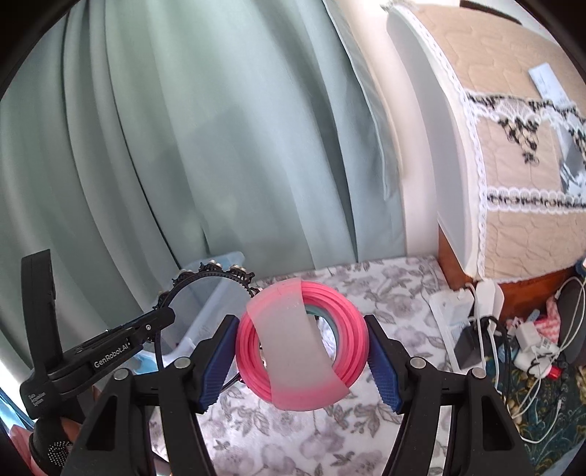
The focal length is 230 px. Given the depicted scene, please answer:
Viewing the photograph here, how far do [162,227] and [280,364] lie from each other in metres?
0.552

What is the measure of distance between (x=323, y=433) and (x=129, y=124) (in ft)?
2.427

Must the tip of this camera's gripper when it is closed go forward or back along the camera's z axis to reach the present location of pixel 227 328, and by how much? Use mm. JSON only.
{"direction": "back", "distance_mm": 33}

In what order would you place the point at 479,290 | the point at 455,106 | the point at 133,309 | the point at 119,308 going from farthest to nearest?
the point at 133,309 > the point at 119,308 > the point at 479,290 > the point at 455,106

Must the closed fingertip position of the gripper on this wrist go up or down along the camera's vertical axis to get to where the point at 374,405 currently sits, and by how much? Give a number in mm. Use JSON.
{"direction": "down", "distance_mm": 178}

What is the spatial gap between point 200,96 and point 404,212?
515 mm

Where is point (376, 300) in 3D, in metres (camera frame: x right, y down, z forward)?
(0.166, 0.087, 0.443)

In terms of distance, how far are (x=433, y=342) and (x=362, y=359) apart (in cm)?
31.1

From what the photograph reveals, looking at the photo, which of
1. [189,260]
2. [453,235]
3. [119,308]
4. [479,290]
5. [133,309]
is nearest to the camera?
[479,290]

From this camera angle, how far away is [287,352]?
0.091 meters

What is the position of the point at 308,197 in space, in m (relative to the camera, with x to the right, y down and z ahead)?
(0.025, -0.124, 0.447)

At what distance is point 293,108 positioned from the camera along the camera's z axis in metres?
0.339

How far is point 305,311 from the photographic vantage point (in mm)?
101

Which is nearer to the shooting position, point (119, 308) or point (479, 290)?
point (479, 290)

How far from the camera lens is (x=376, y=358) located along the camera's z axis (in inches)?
3.36

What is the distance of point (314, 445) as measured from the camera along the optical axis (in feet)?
0.779

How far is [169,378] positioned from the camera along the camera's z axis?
0.061 metres

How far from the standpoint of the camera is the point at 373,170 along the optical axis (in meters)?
0.399

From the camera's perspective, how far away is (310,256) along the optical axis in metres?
0.569

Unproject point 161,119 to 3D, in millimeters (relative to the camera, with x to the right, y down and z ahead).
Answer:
(-325, -334, 393)

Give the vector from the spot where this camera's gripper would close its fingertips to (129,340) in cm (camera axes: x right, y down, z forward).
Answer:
(-14.6, 3.4, 1.6)

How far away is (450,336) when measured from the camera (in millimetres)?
277

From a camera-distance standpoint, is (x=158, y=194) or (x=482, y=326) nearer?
(x=482, y=326)

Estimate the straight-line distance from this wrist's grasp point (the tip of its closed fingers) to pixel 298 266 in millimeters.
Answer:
467

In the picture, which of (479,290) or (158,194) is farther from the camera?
(158,194)

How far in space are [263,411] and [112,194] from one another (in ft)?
1.829

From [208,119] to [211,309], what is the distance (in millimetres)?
369
